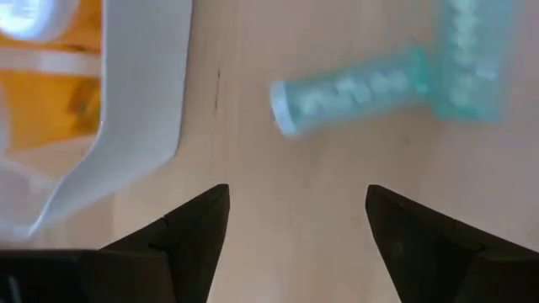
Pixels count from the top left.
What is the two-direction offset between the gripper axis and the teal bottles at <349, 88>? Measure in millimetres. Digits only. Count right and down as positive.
(+28, -40)

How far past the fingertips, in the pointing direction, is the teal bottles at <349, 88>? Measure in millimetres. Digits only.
39

